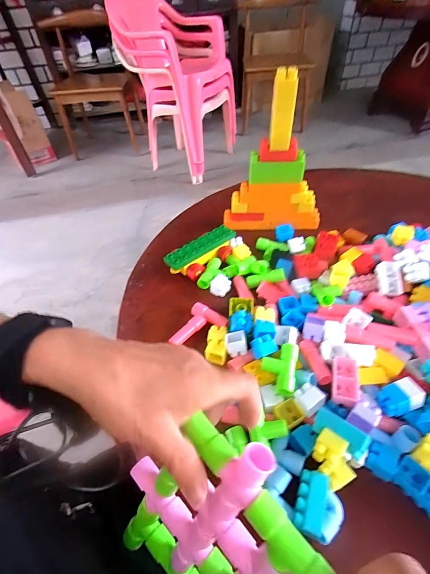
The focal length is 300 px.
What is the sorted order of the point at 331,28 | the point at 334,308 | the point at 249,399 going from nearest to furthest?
the point at 249,399, the point at 334,308, the point at 331,28

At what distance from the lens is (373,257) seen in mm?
464

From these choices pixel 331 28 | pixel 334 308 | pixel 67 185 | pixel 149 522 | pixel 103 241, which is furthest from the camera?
pixel 331 28

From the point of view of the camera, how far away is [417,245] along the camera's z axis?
0.441m

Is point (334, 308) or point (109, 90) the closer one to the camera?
point (334, 308)

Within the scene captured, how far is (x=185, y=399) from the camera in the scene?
0.194 meters

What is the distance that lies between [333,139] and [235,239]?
188.1 cm

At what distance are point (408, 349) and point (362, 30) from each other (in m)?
2.669

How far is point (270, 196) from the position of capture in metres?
0.526

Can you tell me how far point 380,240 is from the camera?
1.557ft

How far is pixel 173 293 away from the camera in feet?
1.555

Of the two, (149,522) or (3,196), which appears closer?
(149,522)

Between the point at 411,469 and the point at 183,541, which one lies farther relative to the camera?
the point at 411,469

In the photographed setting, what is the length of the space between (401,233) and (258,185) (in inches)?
9.36

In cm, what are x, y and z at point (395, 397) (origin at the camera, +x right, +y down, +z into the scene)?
(18.3, 11.2, 30.6)

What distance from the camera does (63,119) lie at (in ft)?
7.288

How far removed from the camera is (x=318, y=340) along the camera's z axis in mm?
365

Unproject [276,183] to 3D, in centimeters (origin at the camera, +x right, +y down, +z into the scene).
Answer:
(10.3, -17.5, 50.9)

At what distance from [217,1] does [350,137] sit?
3.766ft

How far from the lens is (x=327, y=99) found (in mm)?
2271

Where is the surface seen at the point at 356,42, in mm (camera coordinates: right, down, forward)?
(1015, -1749, 2164)

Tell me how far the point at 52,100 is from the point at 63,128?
0.589 feet

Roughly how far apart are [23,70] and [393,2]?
7.209 ft
